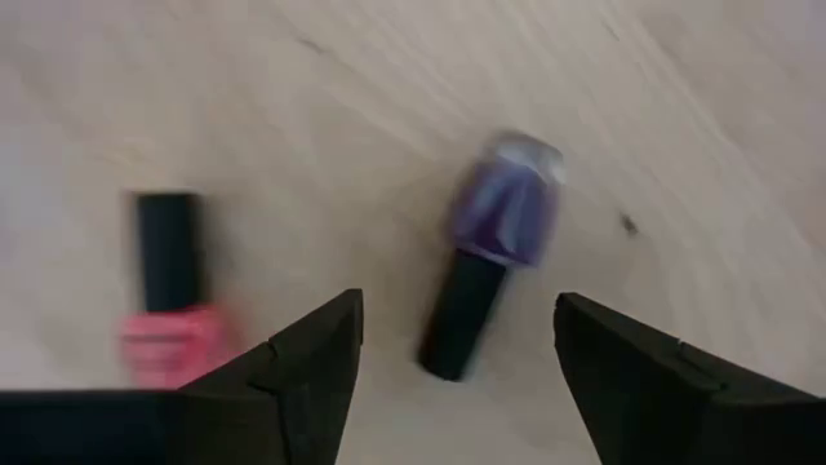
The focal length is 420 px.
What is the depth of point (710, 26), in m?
0.11
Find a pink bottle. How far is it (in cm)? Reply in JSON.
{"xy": [164, 304], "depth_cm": 10.5}
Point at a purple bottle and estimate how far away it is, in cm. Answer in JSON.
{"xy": [484, 264], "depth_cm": 10.6}
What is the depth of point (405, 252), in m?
0.12
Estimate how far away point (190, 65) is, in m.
0.12
